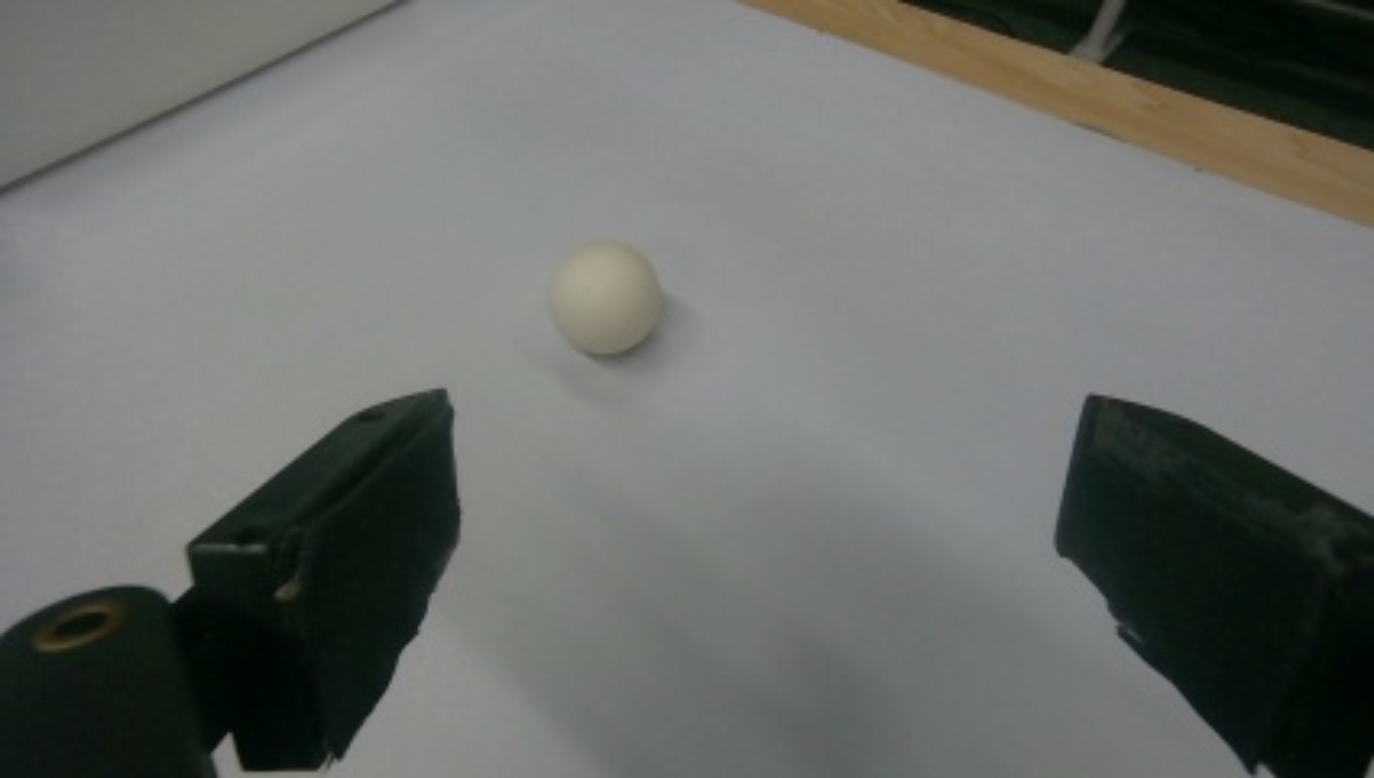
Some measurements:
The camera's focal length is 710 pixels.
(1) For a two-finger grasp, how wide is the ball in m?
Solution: 0.039
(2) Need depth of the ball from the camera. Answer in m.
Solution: 0.234
